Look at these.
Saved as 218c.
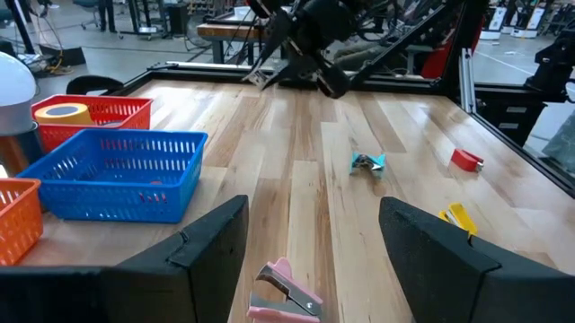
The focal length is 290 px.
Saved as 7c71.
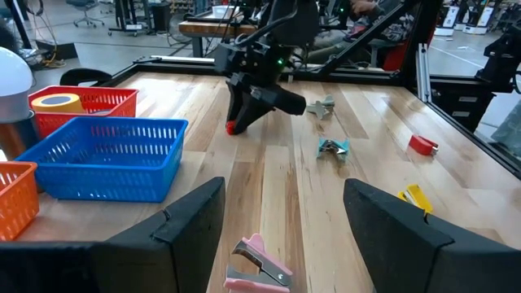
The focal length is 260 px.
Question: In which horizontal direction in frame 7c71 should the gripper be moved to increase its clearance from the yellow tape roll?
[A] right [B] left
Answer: A

